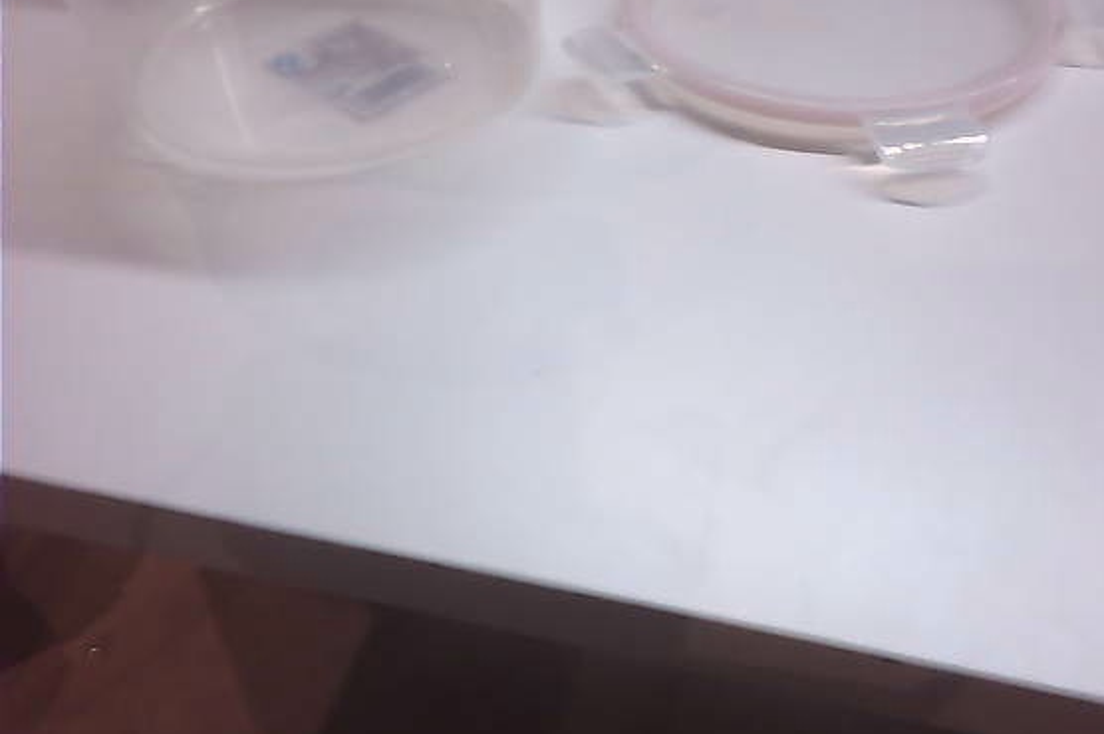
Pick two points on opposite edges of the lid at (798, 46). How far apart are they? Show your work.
Real size ≈ 14.2 cm
Edge pixels: (636, 46), (1055, 46)
Size in pixels = 1055 − 636 = 419 px
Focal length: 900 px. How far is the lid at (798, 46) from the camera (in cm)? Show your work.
Distance = focal length × real size / size in pixels = 900 × 14.2 / 419 = 30.5 cm
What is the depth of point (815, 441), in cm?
20.7
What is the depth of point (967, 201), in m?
0.263
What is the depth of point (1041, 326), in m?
0.230
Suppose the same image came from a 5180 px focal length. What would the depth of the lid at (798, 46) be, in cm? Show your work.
Distance = focal length × real size / size in pixels = 5180 × 14.2 / 419 = 175.6 cm
